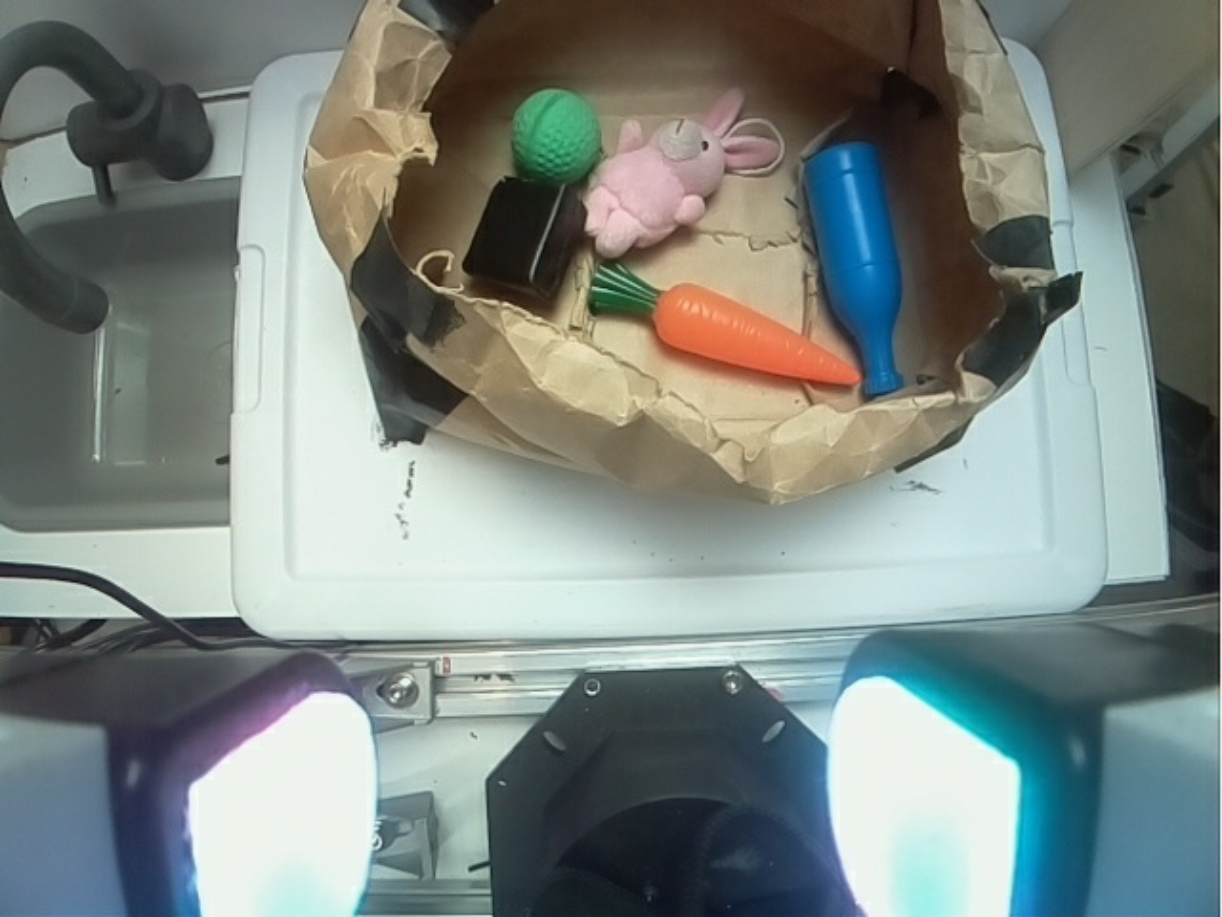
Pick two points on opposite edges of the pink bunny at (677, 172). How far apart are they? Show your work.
Actual span ≈ 4.2 cm
Edge pixels: (656, 132), (700, 216)
Span in pixels = sqrt((700 - 656)^2 + (216 - 132)^2) = 95 px
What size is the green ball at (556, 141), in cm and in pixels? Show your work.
Actual span ≈ 3.9 cm
Edge pixels: (556, 90), (556, 182)
Span in pixels = 182 - 90 = 92 px
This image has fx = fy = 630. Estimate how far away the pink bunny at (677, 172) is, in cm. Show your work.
Distance = focal length * actual span / span in pixels = 630 * 4.2 / 95 = 27.9 cm
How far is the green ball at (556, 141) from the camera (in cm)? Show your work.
Distance = focal length * actual span / span in pixels = 630 * 3.9 / 92 = 26.7 cm
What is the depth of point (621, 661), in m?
0.286
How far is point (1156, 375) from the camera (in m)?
0.313
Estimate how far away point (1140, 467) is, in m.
0.293
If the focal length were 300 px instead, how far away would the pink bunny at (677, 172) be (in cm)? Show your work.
Distance = focal length * actual span / span in pixels = 300 * 4.2 / 95 = 13.3 cm
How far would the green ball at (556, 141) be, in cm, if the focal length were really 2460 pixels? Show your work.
Distance = focal length * actual span / span in pixels = 2460 * 3.9 / 92 = 104.3 cm
